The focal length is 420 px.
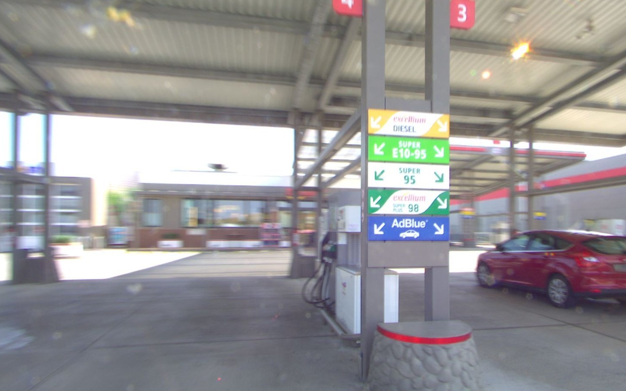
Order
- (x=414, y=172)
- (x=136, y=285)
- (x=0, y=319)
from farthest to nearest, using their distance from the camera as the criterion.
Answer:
(x=136, y=285) > (x=0, y=319) > (x=414, y=172)

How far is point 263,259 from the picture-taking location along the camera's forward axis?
18.5 metres

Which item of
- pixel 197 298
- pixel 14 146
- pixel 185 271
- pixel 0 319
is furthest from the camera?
pixel 185 271

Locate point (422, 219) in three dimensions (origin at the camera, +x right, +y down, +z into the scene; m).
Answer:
(1.10, 0.23, 4.14)

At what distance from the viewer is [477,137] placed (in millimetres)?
14608

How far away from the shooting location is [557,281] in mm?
7636

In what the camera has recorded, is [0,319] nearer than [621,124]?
Yes

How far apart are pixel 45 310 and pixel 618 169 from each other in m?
37.7

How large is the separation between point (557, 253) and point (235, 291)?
268 inches

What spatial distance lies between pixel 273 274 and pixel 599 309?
8535 mm

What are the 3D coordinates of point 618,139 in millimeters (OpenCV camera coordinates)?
(11530, -2045, 15238)

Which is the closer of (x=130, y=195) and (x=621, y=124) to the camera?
(x=621, y=124)

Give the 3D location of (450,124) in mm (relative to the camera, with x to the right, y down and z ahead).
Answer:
(1405, -693, 4241)

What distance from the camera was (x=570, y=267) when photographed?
24.3 ft

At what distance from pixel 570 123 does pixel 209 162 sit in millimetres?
21409

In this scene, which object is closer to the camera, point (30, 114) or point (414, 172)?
point (414, 172)

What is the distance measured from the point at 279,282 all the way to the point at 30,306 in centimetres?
526

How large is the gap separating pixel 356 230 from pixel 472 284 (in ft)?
20.7

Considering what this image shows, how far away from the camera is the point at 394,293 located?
17.3 feet

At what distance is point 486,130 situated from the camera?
14479 millimetres

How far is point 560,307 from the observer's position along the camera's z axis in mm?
7470

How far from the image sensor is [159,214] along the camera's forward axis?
2549 centimetres

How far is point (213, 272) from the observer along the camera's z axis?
13591mm
